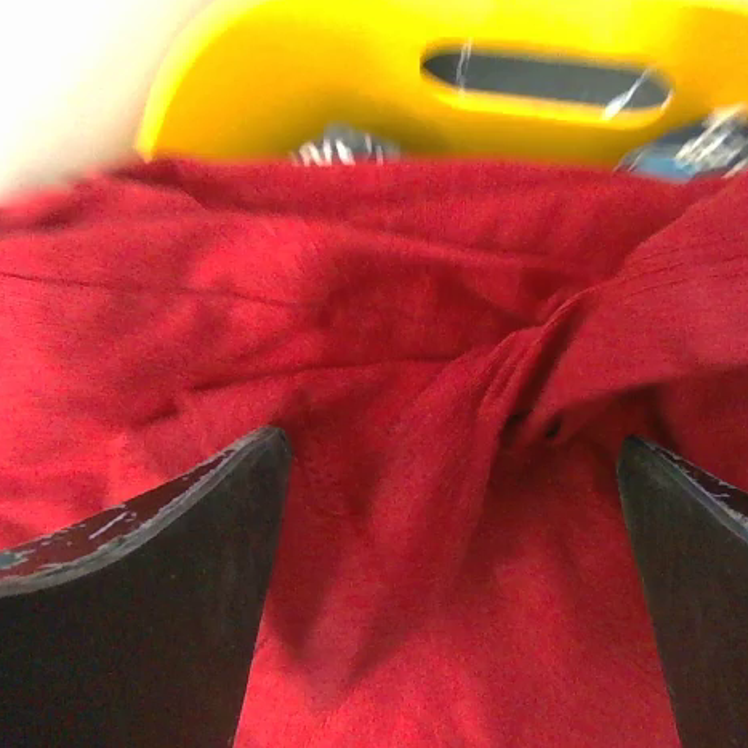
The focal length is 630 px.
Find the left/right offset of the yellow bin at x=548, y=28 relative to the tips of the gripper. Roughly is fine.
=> Close to 0.03 meters right.
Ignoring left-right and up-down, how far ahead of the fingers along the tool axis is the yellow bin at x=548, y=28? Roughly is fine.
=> Estimated 0.11 meters.
